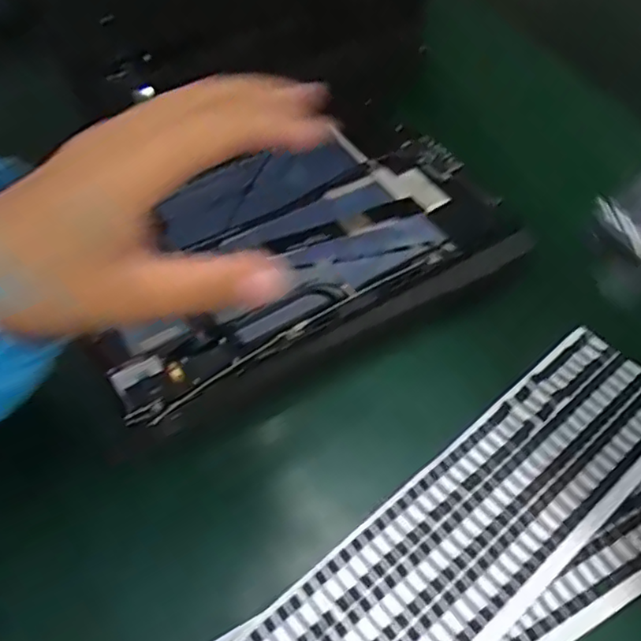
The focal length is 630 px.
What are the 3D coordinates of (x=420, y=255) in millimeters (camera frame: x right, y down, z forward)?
(56, -37, 349)

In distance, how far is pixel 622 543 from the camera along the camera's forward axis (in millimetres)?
273

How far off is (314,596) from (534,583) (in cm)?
9.3

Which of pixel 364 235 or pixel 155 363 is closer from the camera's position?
pixel 155 363

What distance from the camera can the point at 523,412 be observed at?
1.019 feet

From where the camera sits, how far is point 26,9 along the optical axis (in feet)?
1.606

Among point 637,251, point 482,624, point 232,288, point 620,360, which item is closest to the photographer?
point 637,251

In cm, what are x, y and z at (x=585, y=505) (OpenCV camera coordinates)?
(12.0, 8.4, 28.0)

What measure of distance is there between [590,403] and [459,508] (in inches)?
3.53

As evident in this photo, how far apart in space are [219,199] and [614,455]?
25.9 centimetres

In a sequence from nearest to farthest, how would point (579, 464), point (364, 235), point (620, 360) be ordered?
point (579, 464), point (620, 360), point (364, 235)

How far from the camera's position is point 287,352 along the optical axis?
0.317 metres

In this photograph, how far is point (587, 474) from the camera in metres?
0.288

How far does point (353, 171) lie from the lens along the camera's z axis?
397 millimetres

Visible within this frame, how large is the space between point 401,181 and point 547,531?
8.58 inches

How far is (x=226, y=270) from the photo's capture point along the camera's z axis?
0.199 m

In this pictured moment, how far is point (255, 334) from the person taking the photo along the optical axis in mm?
321

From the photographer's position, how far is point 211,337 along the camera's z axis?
0.318 meters

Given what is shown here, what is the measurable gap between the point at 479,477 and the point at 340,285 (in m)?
0.121

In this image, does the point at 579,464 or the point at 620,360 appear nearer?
the point at 579,464

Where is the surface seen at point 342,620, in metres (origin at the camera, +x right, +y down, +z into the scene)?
(0.009, 0.123, 0.257)

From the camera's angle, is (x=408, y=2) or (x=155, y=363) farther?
(x=408, y=2)

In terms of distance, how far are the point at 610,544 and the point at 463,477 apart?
0.069 m
